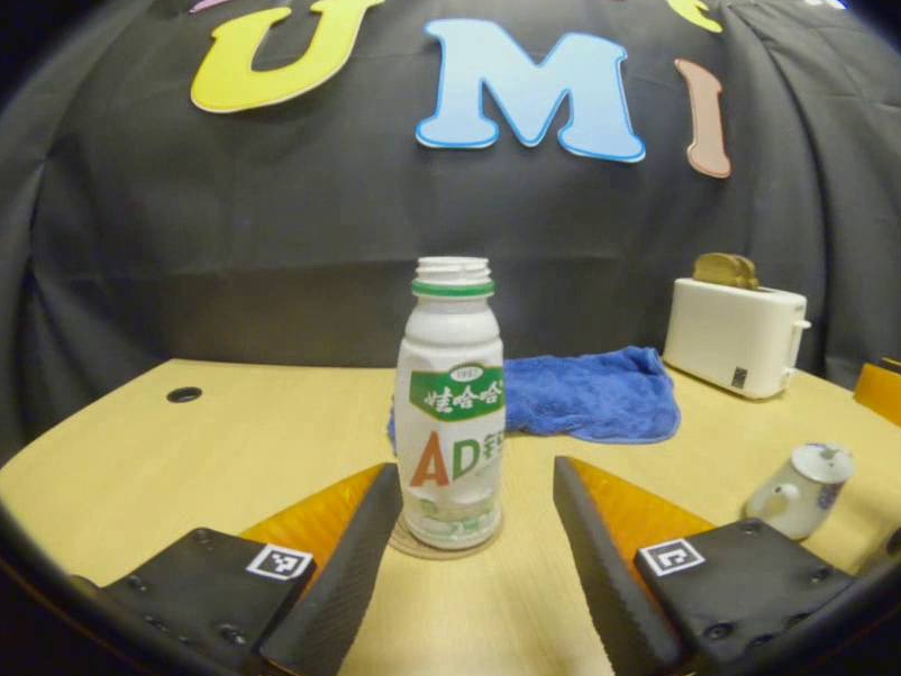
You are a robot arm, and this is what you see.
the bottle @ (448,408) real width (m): 0.057
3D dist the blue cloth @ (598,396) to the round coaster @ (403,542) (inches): 11.5
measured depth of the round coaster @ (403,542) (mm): 201
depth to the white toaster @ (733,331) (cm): 41.5
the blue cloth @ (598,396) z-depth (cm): 40.1
